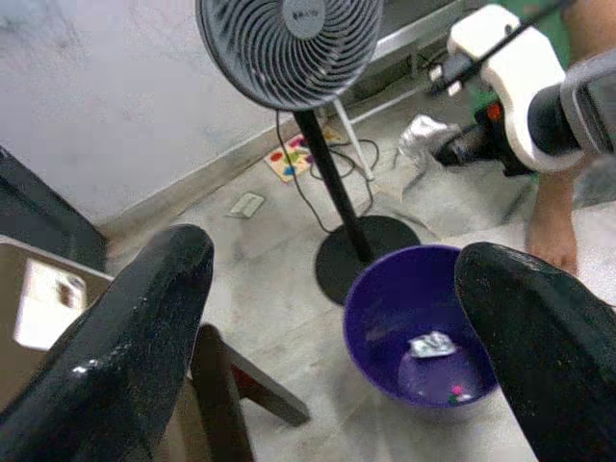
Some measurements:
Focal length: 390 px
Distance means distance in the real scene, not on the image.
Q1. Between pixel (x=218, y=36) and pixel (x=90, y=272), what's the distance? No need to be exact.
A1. The segment joining pixel (x=218, y=36) and pixel (x=90, y=272) has a length of 33 cm.

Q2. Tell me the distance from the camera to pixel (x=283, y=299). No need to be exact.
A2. The estimated depth of pixel (x=283, y=299) from the camera is 105 cm.

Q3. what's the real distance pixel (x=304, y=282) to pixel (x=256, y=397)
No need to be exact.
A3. Between pixel (x=304, y=282) and pixel (x=256, y=397), the distance is 41 cm.

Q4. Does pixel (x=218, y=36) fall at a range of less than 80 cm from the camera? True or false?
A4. True.

